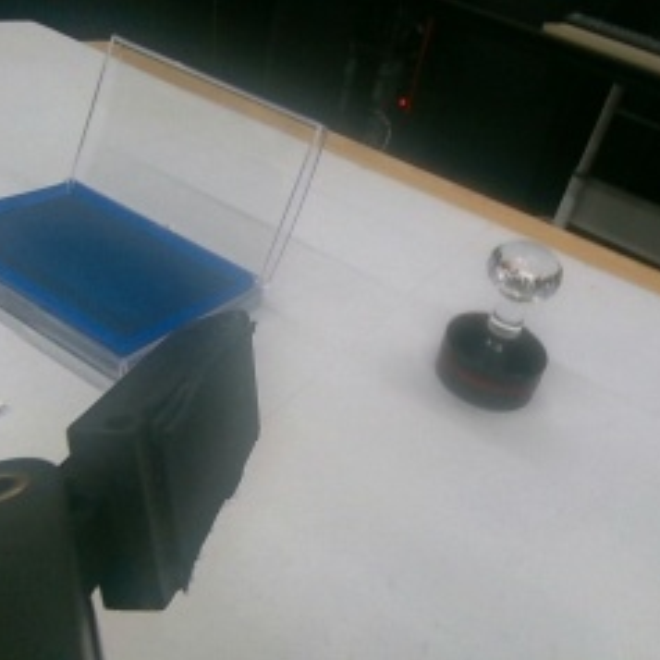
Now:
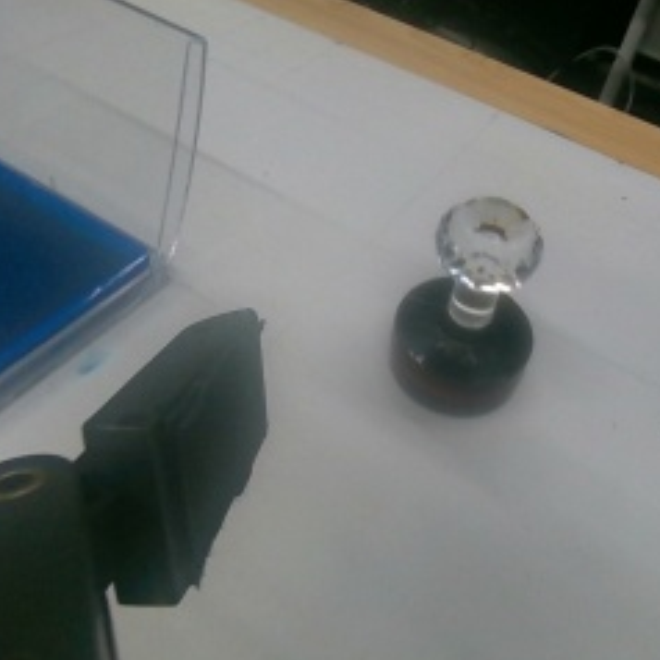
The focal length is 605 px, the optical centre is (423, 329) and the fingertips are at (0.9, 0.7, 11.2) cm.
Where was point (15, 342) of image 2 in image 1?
[159, 324]
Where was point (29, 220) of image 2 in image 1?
[157, 249]
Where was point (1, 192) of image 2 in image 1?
[132, 229]
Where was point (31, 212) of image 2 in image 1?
[158, 244]
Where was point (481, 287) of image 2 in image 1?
[518, 301]
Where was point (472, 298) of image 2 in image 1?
[505, 319]
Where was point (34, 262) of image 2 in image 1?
[165, 275]
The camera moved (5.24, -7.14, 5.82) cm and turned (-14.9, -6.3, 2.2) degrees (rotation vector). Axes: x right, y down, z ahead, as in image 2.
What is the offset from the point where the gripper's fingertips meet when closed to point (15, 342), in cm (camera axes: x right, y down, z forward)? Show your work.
Match in image 1: (159, 324)
Lens distortion: small
With the camera's turn undone = (159, 324) rotated by (14.9, 6.3, -2.2) degrees = (225, 175)
Shift in x = 225 - 15 = 210 px
Pixels from centre = 225 - 423 = -198 px
Depth = (focal length × move right - pixels from centre × move ahead) / shift = (605 × 5.24 - (-198) × 5.82) / 210 = (3170.2 - (-1152.36)) / 210 = 4322.56 / 210 = 20.6 cm
Right of the camera = (x - centre x) × depth / focal length = (15 - 423) × 20.6 / 605 = -13.9 cm
Down from the camera = (y - centre y) × depth / focal length = (342 - 329) × 20.6 / 605 = 0.4 cm
Offset = (right, down, depth) - fingertips = (-13.9, 0.4, 20.6) - (0.9, 0.7, 11.2) = (-14.8, -0.3, 9.4) cm
Would closing now pinch that exact spot? no
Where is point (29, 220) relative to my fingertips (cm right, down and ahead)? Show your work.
Match in image 1: (157, 249)
Lens distortion: small
With the camera's turn undone = (157, 249) rotated by (14.9, 6.3, -2.2) degrees = (212, 96)
Shift in x = 212 - 29 = 183 px
Pixels from centre = 212 - 423 = -211 px
Depth = (focal length × move right - pixels from centre × move ahead) / shift = (605 × 5.24 - (-211) × 5.82) / 183 = (3170.2 - (-1228.02)) / 183 = 4398.22 / 183 = 24.0 cm
Right of the camera ≈ -15.8 cm
Down from the camera ≈ -4.4 cm
Offset = (right, down, depth) - fingertips = (-15.8, -4.4, 24.0) - (0.9, 0.7, 11.2) = (-16.7, -5.1, 12.8) cm
Would closing now pinch that exact spot? no
